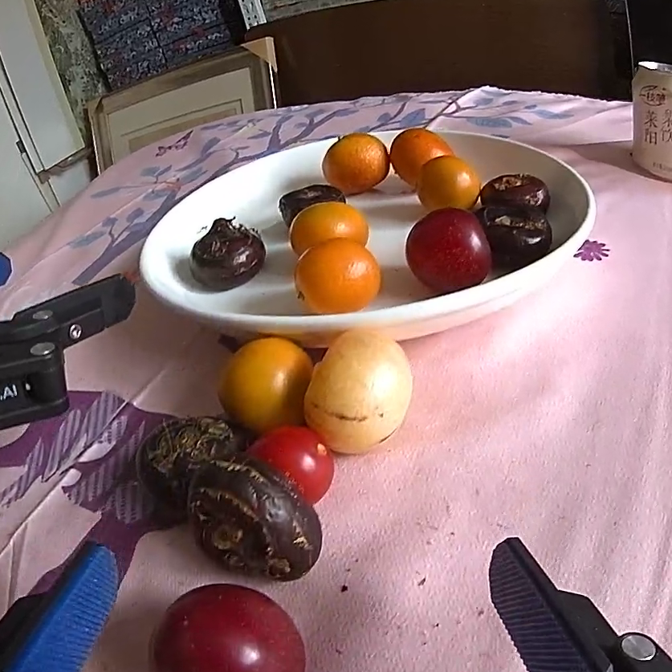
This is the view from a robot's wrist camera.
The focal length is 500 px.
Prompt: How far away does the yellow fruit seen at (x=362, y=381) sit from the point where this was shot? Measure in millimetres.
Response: around 157 mm

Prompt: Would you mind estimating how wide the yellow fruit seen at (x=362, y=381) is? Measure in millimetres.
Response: around 34 mm

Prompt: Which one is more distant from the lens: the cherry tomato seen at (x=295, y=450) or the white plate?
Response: the white plate

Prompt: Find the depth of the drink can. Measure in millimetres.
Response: around 228 mm

